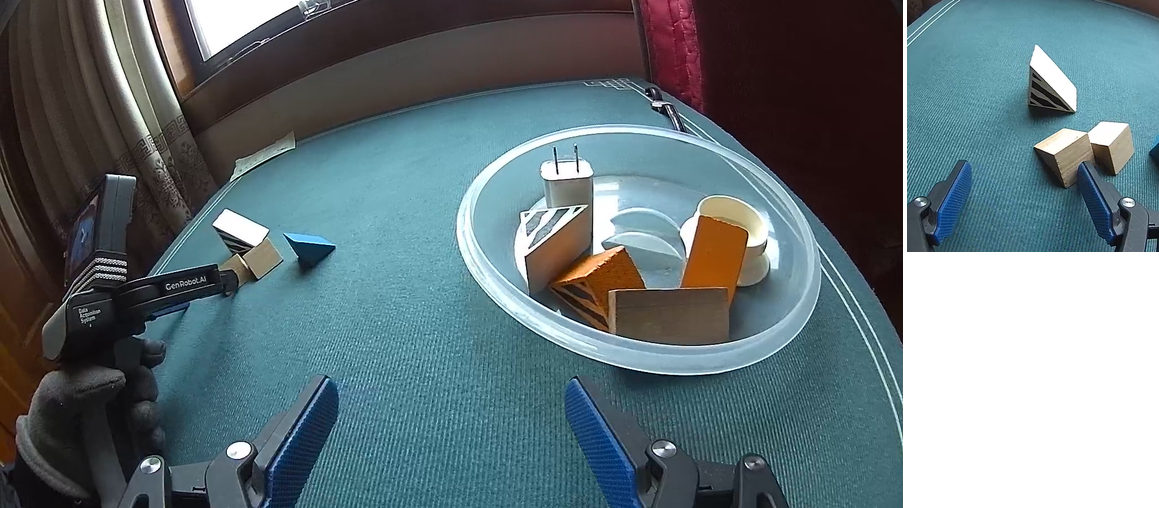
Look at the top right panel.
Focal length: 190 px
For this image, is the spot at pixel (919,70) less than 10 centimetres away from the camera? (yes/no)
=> no
